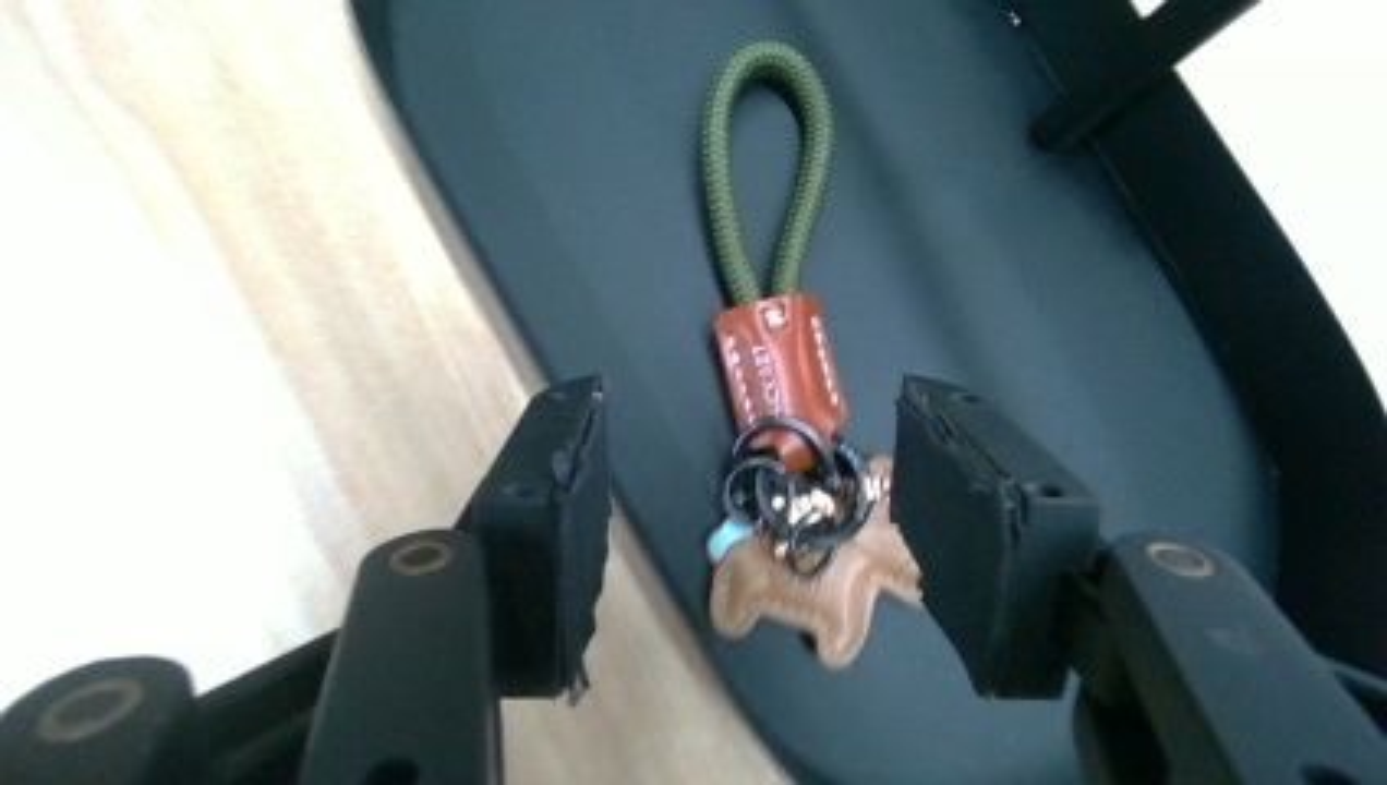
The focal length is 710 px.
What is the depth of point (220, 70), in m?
0.173
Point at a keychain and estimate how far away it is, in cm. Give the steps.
Pixel: (803, 485)
Edge pixels: (808, 63), (813, 632)
Size in pixels = sqrt((813 - 808)^2 + (632 - 63)^2) = 569 px
Physical size ≈ 13.8 cm
Depth = focal length * physical size / size in pixels = 710 * 13.8 / 569 = 17.2 cm
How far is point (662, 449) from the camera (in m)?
0.169
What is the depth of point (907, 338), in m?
0.176
